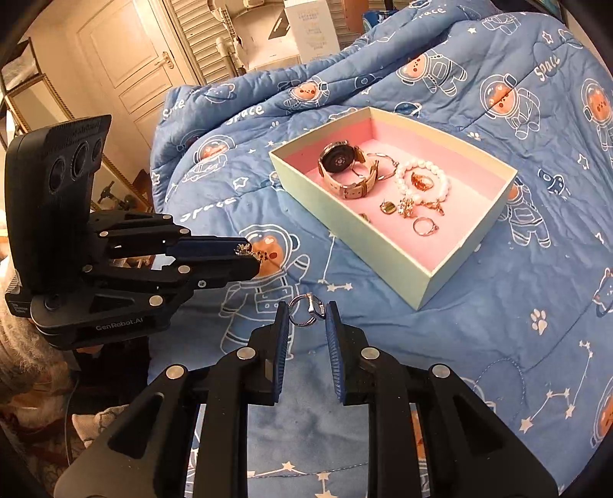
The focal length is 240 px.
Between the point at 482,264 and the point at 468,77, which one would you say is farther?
the point at 468,77

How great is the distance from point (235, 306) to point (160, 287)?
0.081m

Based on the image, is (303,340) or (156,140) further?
(156,140)

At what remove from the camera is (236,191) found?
0.272 meters

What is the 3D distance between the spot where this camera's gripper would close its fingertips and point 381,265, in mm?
60

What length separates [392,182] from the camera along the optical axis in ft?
0.744

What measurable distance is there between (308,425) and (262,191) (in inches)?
9.19

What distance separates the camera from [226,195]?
27.2 cm

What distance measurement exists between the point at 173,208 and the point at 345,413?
1.014 feet

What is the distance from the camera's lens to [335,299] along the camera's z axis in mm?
166

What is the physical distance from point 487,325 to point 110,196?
2.504 metres

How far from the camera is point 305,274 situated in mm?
184

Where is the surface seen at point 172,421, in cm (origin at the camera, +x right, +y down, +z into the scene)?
(-3.8, 4.9, 4.4)

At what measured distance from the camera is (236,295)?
0.186 meters

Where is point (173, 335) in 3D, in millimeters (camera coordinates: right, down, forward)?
(-115, 77, 170)

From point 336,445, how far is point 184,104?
515 millimetres

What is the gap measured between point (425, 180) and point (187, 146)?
0.418 metres

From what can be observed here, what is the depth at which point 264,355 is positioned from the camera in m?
0.080

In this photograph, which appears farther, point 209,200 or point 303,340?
point 209,200

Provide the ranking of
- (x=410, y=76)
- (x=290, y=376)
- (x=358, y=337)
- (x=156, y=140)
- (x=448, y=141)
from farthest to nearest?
(x=156, y=140) > (x=410, y=76) > (x=448, y=141) > (x=290, y=376) > (x=358, y=337)

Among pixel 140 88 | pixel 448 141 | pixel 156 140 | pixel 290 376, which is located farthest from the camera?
pixel 140 88

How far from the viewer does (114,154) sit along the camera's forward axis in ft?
5.479

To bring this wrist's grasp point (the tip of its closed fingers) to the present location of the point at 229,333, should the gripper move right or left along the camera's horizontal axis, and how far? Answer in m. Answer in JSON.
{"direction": "left", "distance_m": 0.059}

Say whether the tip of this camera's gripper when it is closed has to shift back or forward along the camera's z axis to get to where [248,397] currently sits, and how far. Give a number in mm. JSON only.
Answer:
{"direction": "back", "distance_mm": 63}

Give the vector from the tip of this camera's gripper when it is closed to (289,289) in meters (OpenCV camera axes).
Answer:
(-0.014, -0.004, 0.051)

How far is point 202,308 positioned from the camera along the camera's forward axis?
182mm

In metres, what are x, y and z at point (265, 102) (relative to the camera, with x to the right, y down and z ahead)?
(-0.073, -0.259, 0.359)
